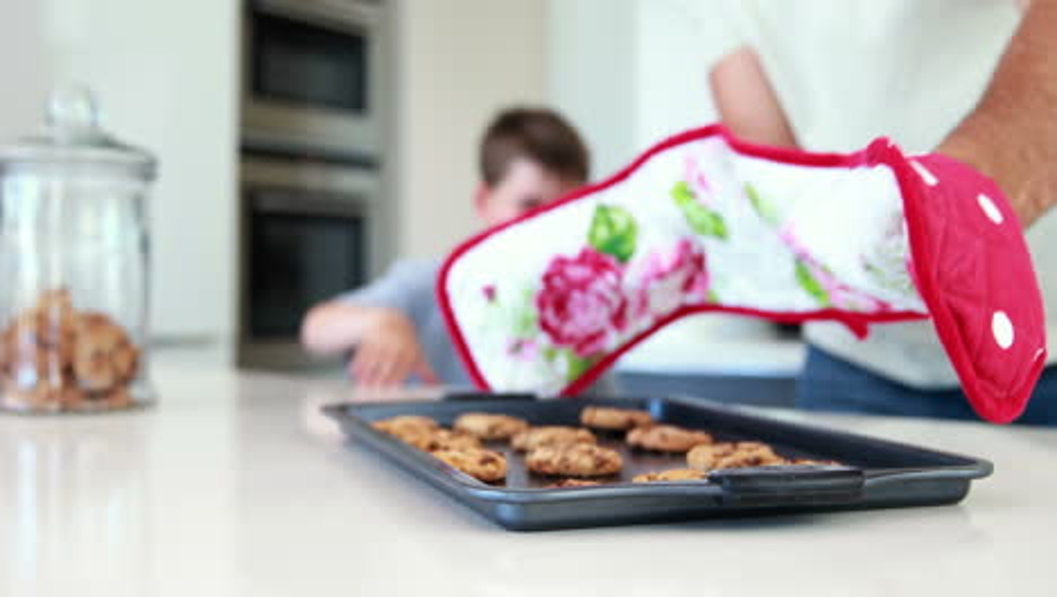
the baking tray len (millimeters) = 363
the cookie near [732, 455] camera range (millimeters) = 1099
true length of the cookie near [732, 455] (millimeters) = 64
